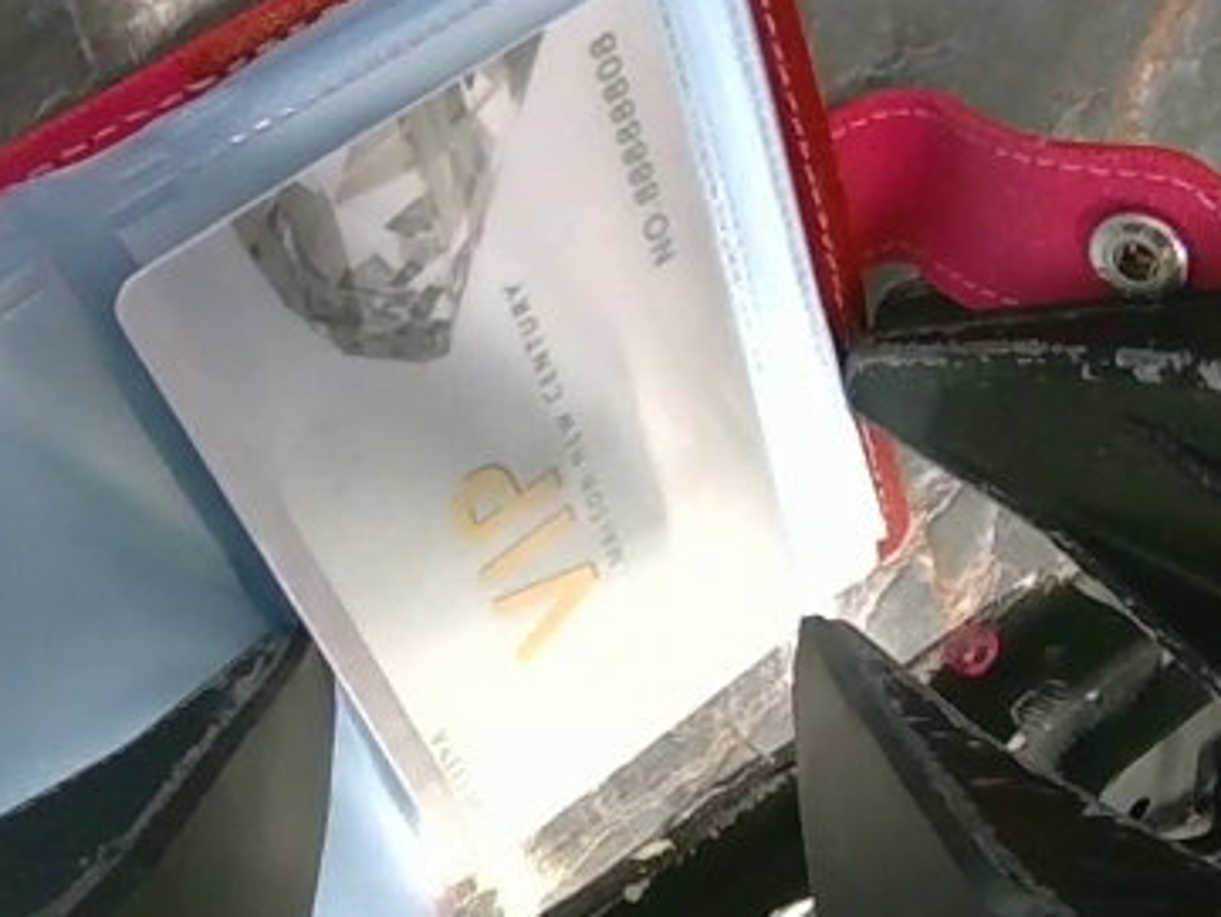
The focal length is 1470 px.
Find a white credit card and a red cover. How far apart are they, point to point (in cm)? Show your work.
White credit card: at (444, 343), depth ≈ 13.4 cm
Red cover: at (982, 191), depth ≈ 14.9 cm
Gap in the image plane ≈ 5.6 cm
Depth gap = 14.9 − 13.4 = 1.5 cm
Distance = √(gap in the image plane² + depth gap²) = √(5.6² + 1.5²) = 5.8 cm
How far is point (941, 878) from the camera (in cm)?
9.0
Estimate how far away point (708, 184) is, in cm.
14.4
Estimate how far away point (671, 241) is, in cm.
14.4
